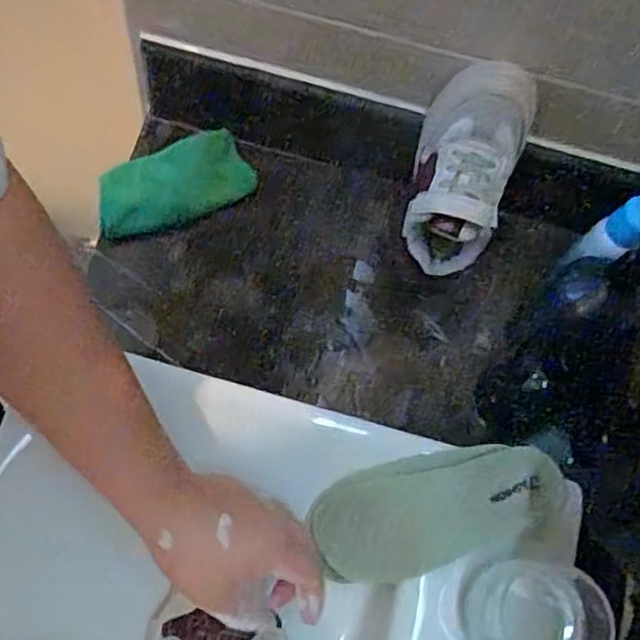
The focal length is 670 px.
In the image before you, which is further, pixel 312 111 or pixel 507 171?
pixel 312 111

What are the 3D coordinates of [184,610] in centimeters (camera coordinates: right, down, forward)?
(-10.3, 22.1, 48.9)

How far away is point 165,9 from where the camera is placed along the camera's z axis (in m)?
0.61

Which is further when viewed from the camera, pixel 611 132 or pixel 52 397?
pixel 611 132

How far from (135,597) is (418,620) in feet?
0.86

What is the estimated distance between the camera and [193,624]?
48.9cm

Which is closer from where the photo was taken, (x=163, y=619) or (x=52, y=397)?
(x=52, y=397)

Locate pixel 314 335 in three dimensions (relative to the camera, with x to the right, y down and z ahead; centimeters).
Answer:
(-0.7, 1.7, 68.3)

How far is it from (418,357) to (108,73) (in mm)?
426

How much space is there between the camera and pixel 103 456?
0.41 metres

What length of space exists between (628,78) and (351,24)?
0.774 feet

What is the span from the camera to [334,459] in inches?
20.49

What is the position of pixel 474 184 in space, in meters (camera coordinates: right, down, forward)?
(0.134, -0.117, 0.615)

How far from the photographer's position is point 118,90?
2.316 feet

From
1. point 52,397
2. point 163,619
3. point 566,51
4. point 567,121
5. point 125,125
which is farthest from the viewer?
point 125,125

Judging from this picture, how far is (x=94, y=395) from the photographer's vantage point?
1.307 feet

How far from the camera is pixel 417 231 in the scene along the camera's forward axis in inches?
25.72

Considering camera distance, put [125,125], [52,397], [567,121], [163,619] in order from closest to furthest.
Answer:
[52,397] < [163,619] < [567,121] < [125,125]

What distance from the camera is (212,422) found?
52.5 cm

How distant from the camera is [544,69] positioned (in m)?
0.61

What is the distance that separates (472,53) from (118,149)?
0.39m

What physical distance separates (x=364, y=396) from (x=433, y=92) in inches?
11.69

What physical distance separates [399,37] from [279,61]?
118 mm
